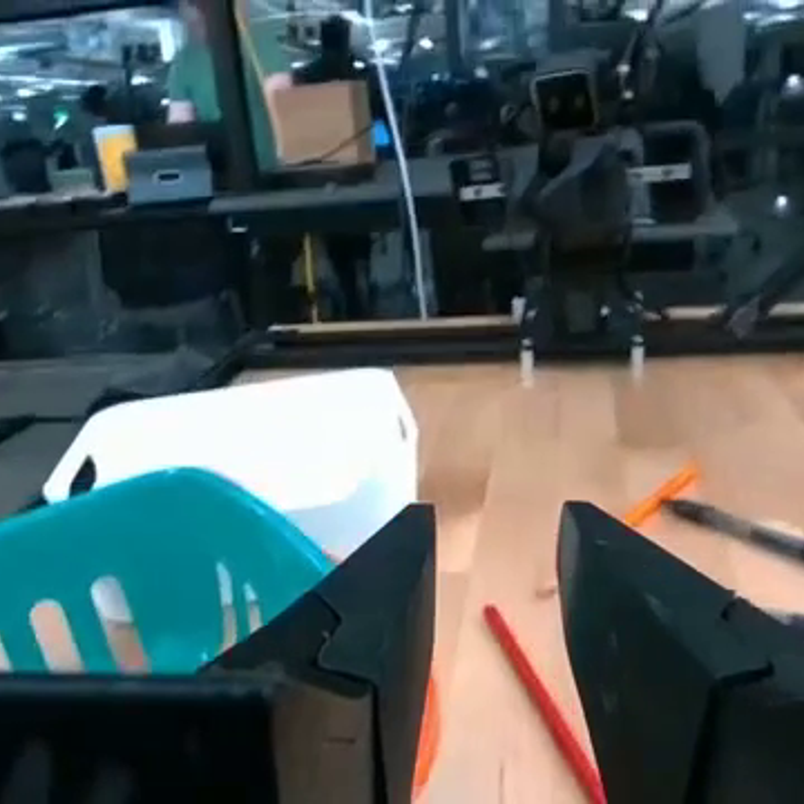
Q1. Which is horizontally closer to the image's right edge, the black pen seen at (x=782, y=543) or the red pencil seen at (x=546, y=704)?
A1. the black pen

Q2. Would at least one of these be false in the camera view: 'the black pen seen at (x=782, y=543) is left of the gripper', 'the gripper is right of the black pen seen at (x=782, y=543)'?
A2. yes

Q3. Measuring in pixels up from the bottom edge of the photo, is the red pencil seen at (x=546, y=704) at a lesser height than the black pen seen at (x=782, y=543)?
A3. yes

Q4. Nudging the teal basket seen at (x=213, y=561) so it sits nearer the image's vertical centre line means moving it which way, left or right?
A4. right

